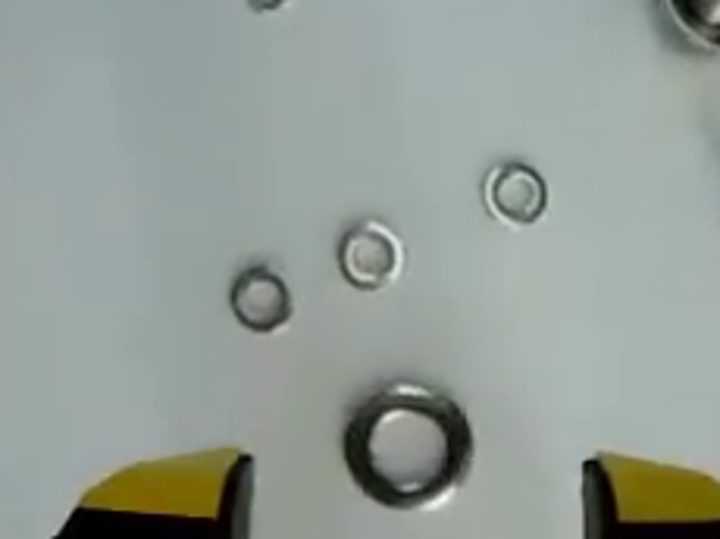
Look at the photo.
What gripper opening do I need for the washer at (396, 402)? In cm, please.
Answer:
The washer at (396, 402) is roughly 3.5cm across.
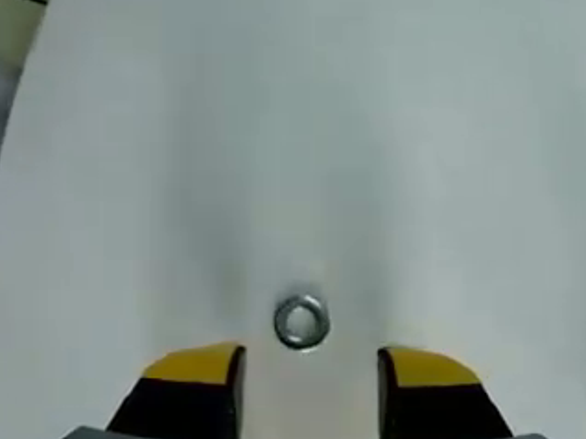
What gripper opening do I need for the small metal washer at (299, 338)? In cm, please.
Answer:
The small metal washer at (299, 338) is roughly 1.9cm across.
